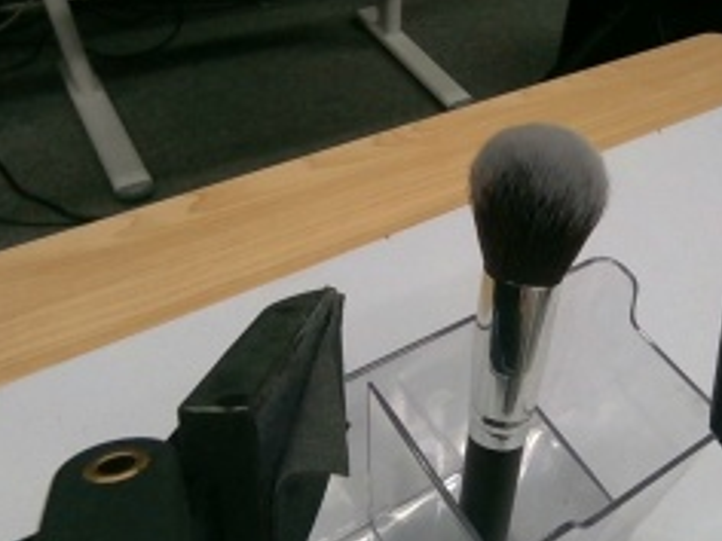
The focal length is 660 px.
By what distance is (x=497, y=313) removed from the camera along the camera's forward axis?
16.4 centimetres

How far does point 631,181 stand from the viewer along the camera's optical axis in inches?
15.04

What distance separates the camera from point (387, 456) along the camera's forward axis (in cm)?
18.1

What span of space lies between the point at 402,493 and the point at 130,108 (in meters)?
1.527

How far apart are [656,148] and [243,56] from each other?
1474 millimetres

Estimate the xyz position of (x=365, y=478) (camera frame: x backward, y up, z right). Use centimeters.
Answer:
(-21.0, -6.6, 0.2)

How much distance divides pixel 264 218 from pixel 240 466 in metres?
0.317

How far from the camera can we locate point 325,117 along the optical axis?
1555mm

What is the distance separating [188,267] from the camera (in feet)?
1.172

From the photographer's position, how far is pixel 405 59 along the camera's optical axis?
5.463 ft

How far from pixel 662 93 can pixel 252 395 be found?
0.490 metres

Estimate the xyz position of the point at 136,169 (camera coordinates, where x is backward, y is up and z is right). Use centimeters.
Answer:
(-137.5, 19.3, -42.7)

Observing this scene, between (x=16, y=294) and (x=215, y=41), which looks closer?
(x=16, y=294)

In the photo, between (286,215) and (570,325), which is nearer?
(570,325)

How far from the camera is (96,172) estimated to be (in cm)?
143.5

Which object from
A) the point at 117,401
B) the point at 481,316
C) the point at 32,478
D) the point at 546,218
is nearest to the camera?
the point at 546,218

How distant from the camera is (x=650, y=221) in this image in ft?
1.182

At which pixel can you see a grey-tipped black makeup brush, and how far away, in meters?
(509, 386), 0.170 meters
